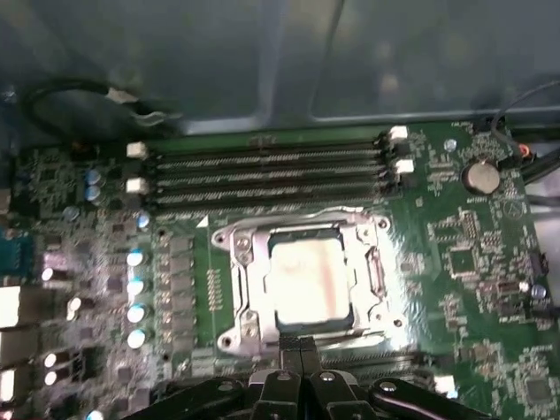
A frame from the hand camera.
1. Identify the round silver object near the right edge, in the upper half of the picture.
It is a coin cell battery.
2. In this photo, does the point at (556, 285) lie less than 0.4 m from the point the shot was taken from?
Yes
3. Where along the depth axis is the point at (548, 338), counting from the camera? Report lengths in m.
0.199 m
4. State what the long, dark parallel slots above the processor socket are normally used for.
Holding memory (RAM) modules.
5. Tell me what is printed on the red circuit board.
The circuit board is green, not red, and its printing is too blurry to read.
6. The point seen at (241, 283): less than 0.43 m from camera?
Yes
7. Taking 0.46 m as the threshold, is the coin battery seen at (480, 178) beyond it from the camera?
No
